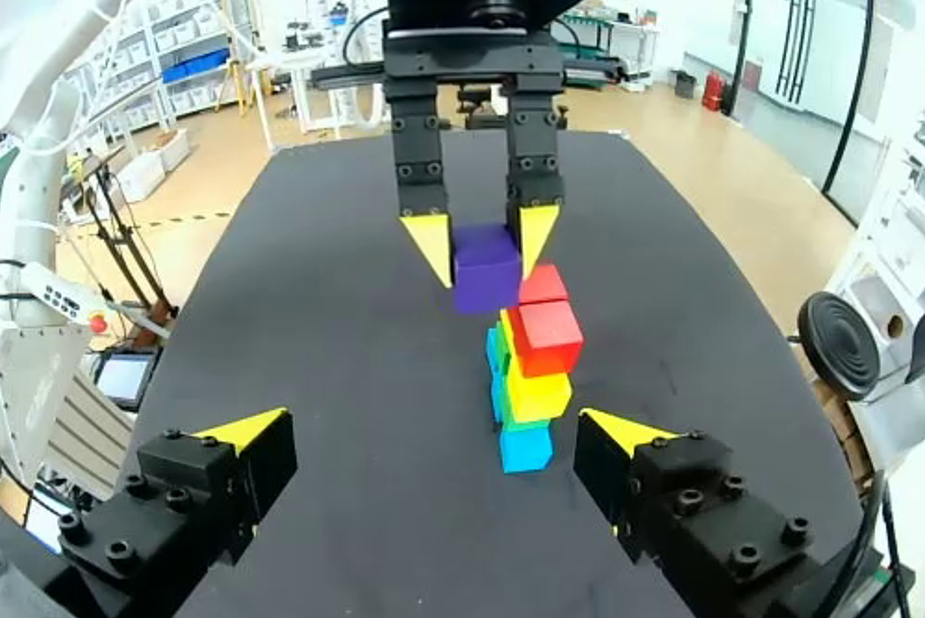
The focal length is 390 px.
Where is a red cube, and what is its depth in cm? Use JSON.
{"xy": [545, 329], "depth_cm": 20.3}
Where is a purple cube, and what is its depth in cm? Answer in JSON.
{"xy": [484, 249], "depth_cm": 18.2}
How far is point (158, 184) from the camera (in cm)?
236.1
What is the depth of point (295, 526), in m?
0.220
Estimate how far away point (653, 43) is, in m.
3.650
